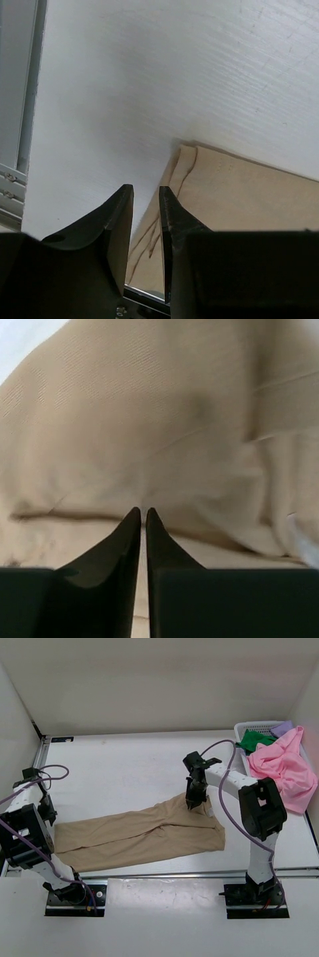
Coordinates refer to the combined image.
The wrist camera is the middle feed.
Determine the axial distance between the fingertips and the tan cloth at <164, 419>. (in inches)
0.7 in

